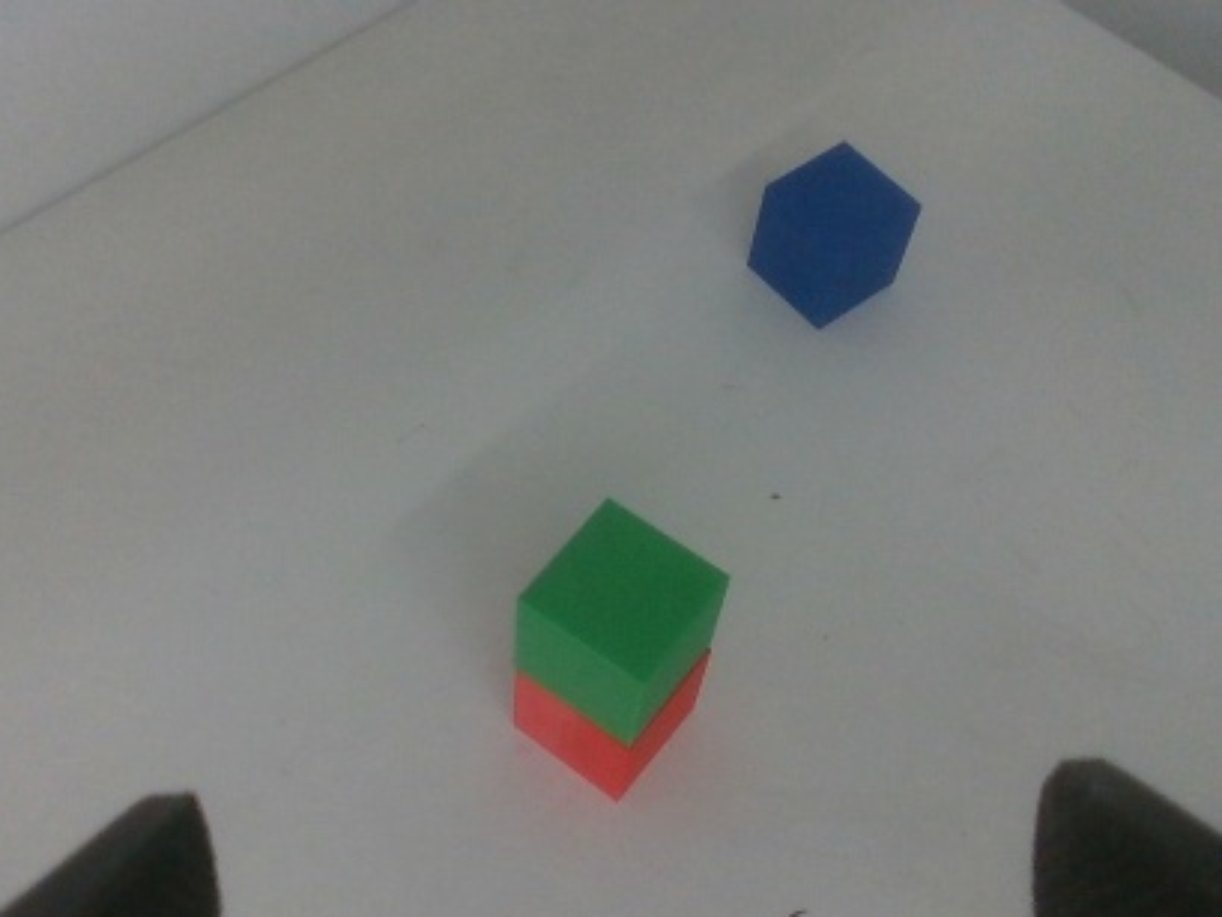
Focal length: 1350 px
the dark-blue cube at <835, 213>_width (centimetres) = 7
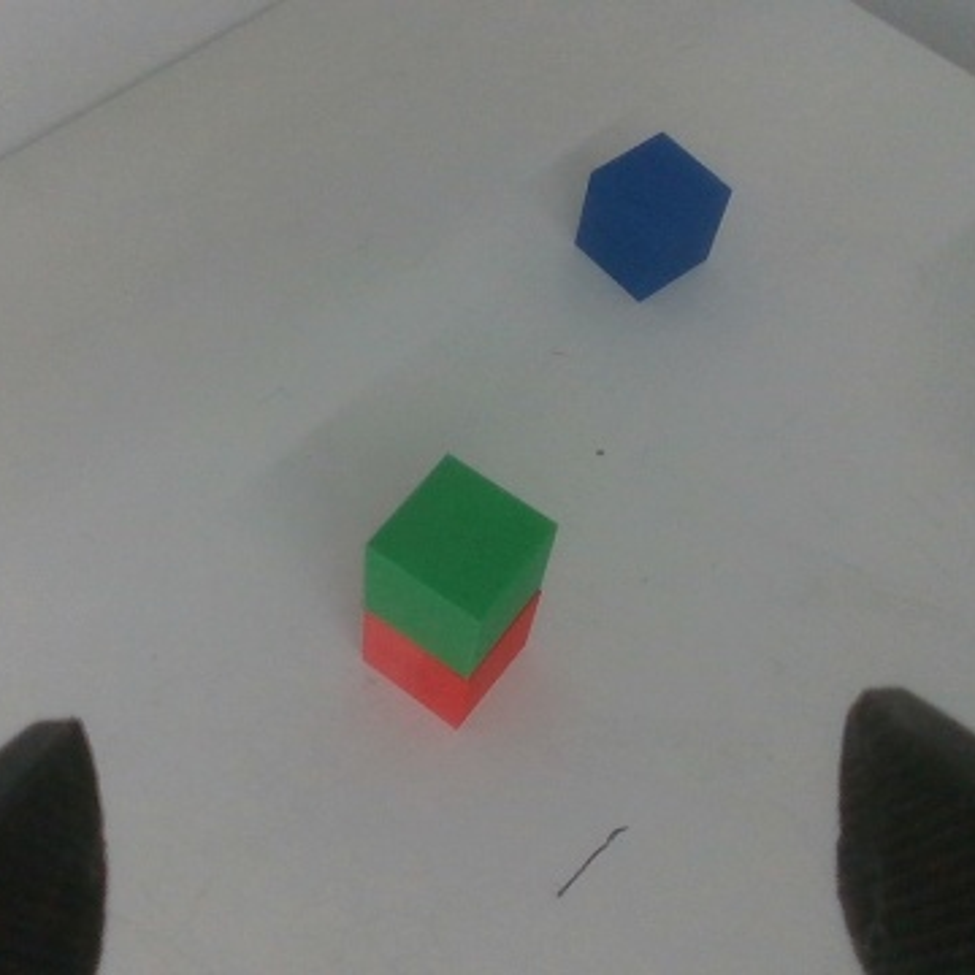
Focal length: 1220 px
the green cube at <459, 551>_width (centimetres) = 6
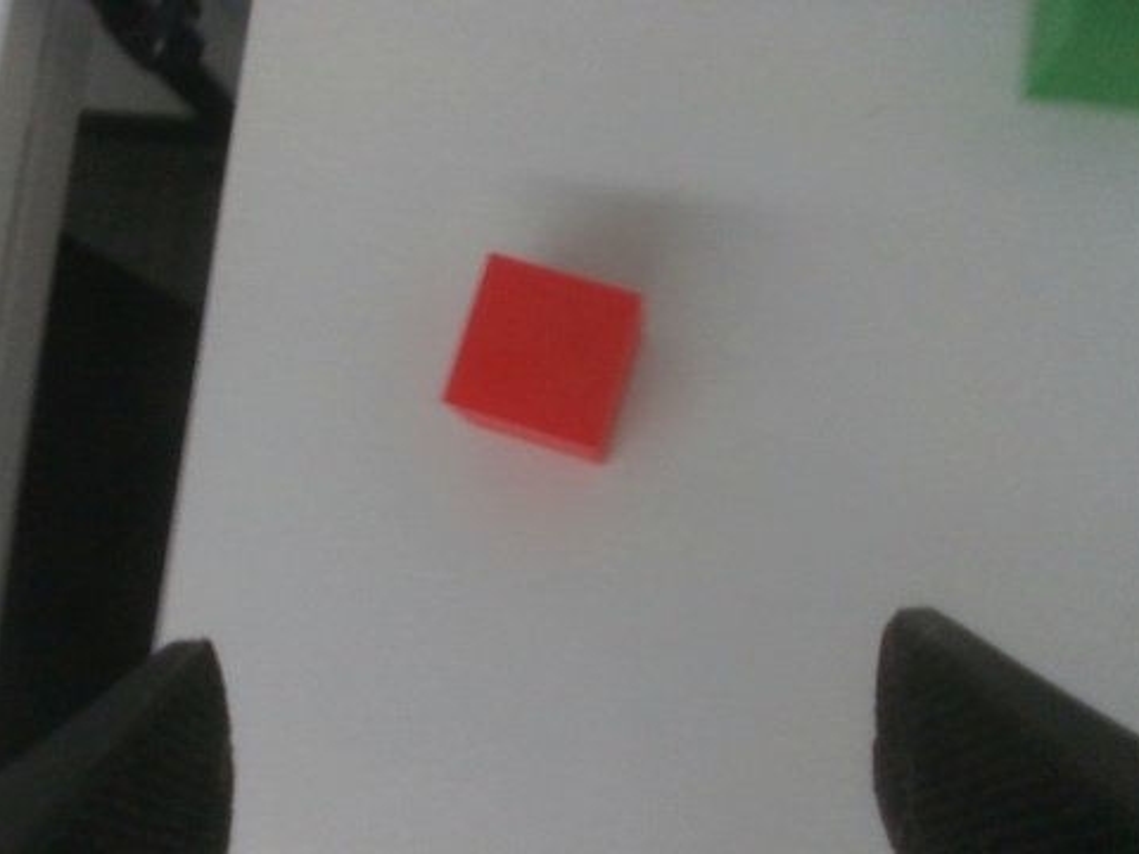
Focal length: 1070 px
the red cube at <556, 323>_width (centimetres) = 5
